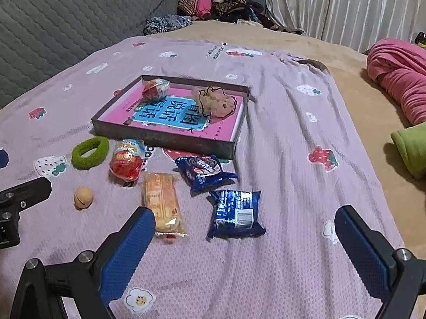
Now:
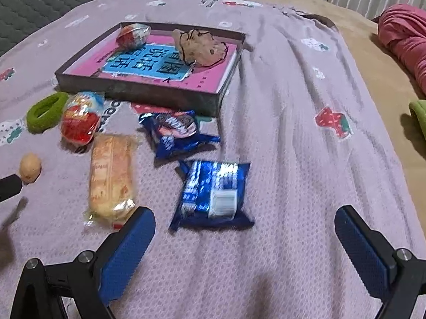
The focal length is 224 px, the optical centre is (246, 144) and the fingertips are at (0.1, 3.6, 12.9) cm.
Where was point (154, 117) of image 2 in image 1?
[187, 160]
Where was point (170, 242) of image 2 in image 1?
[207, 246]
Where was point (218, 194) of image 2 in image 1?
[240, 212]
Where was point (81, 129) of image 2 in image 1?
[130, 168]
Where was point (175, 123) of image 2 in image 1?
[204, 164]
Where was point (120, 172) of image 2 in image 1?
[170, 199]
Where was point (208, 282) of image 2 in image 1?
[236, 271]
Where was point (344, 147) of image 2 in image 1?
[331, 177]
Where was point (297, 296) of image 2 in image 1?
[298, 278]
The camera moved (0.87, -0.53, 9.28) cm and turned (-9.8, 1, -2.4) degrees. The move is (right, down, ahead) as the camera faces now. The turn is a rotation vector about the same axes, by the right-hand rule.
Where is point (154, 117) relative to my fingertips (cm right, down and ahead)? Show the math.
Same point in image 1: (187, 160)
Lens distortion: too large to triangulate
Estimated depth ≈ 23.3 cm
Right of the camera ≈ -10.2 cm
Down from the camera ≈ -3.0 cm
From the fingertips = (right, down, depth) - fingertips = (-10.2, -3.0, 23.3) - (0.1, 3.6, 12.9) = (-10.3, -6.6, 10.4) cm
Would the fingertips close on that exact spot? no
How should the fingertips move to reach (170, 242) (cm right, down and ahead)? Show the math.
Same point in image 1: (207, 246)
Lens distortion: noticeable, but triangulation still works here
With the camera's turn undone = (207, 246) rotated by (9.8, -1, 2.4) degrees = (202, 201)
Shift in y = 201 - 242 = -41 px
Pixels from centre = 201 - 144 = 57 px
Depth = (focal length * move down - pixels from centre * move ahead) / shift = (224 * (-0.53) - 57 * 9.28) / (-41) = (-118.72 - 528.96) / (-41) = -647.68 / (-41) = 15.8 cm
Right of the camera ≈ -6.1 cm
Down from the camera ≈ 7.8 cm
From the fingertips = (right, down, depth) - fingertips = (-6.1, 7.8, 15.8) - (0.1, 3.6, 12.9) = (-6.2, 4.2, 2.9) cm
Would the fingertips close on that exact spot? no
